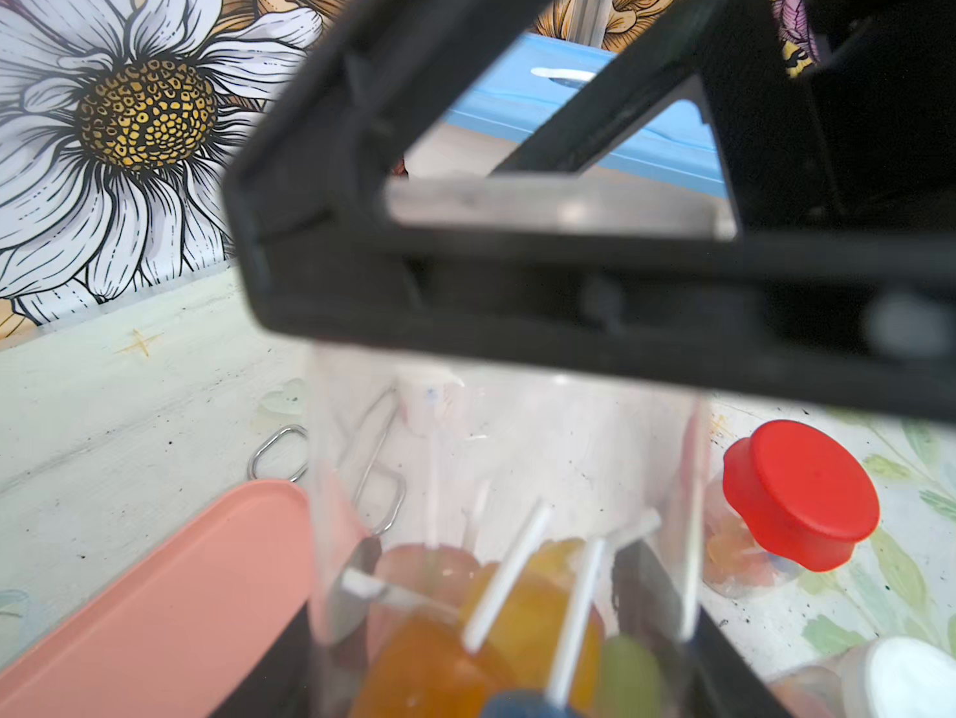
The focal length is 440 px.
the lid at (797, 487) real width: 72 mm.
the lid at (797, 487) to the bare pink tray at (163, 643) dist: 347 mm.
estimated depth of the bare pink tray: 233 mm.
